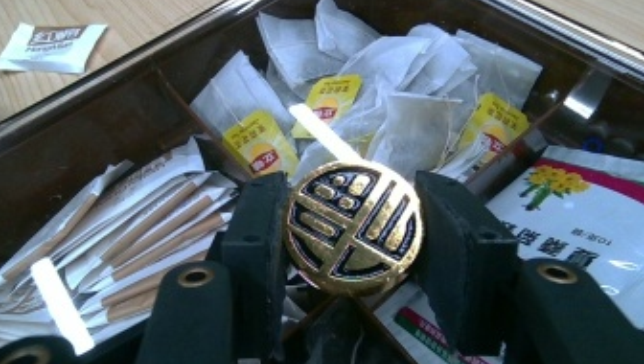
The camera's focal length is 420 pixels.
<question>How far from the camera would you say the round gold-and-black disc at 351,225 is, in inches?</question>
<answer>Close to 3.2 in.</answer>
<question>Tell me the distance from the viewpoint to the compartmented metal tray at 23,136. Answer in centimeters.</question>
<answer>15.8 cm.</answer>
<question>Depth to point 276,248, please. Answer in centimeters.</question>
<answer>Maybe 7.6 cm.</answer>
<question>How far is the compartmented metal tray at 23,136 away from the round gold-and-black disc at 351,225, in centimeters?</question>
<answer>Estimated: 14.5 cm.</answer>
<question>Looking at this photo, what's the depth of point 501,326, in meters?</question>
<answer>0.072 m.</answer>
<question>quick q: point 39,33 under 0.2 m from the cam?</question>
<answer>nope</answer>
